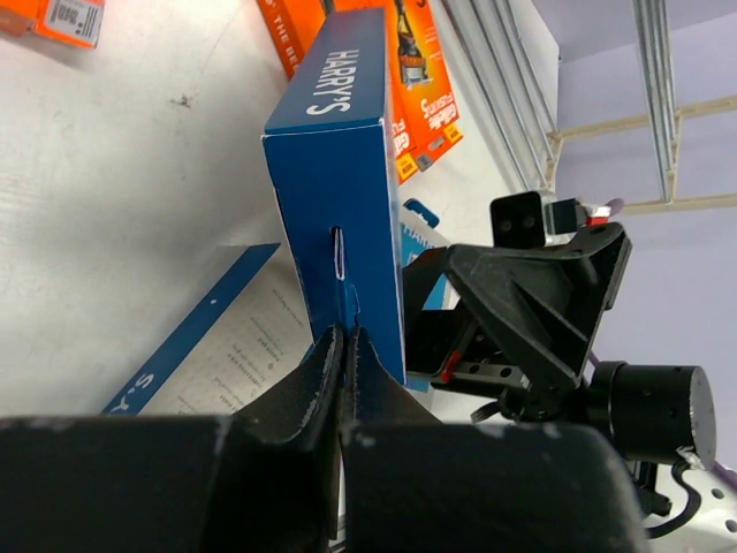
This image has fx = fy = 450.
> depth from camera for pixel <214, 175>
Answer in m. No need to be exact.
0.28 metres
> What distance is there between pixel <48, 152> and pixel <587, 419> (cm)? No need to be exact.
32 centimetres
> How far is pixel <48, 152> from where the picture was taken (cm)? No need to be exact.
22 centimetres
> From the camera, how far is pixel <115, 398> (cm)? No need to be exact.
24 centimetres
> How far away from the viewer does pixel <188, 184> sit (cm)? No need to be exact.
27 centimetres
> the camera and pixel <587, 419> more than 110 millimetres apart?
Yes
